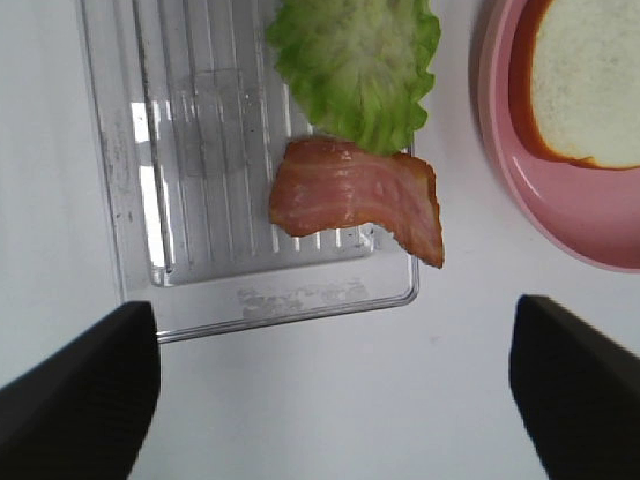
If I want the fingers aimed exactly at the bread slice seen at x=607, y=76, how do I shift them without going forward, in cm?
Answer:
Right by 14.4 centimetres; up by 2.2 centimetres
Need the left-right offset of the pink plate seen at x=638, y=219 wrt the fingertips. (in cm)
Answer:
Right by 18.2 centimetres
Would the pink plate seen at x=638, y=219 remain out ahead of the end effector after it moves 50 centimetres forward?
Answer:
No
